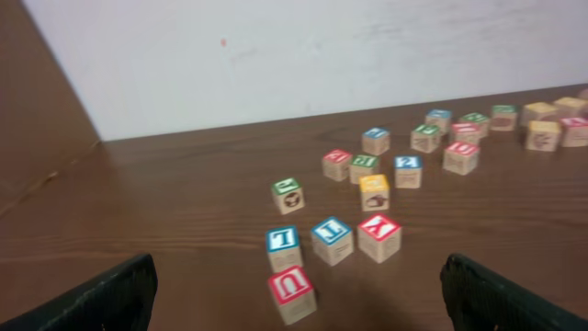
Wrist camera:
Which way, right or left, must a person slide the yellow block at 372,183 in this image to put it in line with the gripper?
=> left
Relative to the yellow block at 372,183, how far left/right, up/down and forward/back is the green-edged block at 287,185, using the camera's directions?
=> left: 10.0 cm, then down: 0.4 cm, then forward: 2.3 cm
